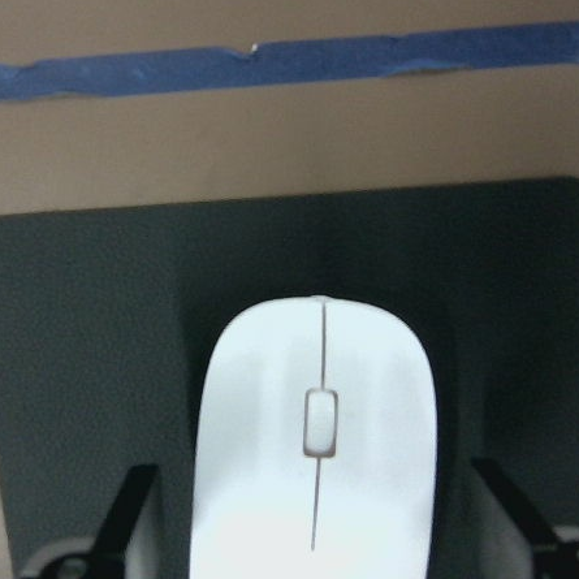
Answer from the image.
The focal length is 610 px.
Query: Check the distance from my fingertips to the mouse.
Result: 1.7 centimeters
